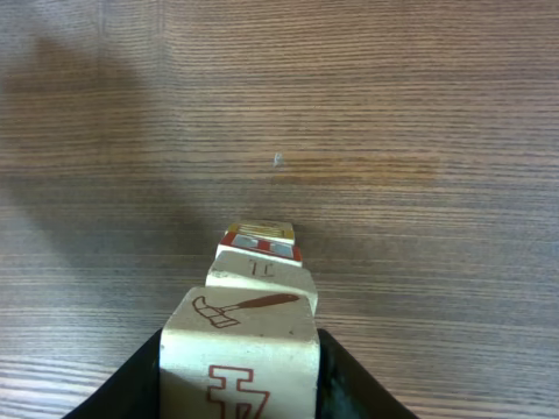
[INFO] the spot at column 83, row 278 distance from viewpoint (centimeters): 22.4
[INFO] the spot at column 388, row 289 distance from viewpoint (centimeters): 22.2
[INFO] the spot at column 404, row 378 distance from viewpoint (centimeters): 22.7
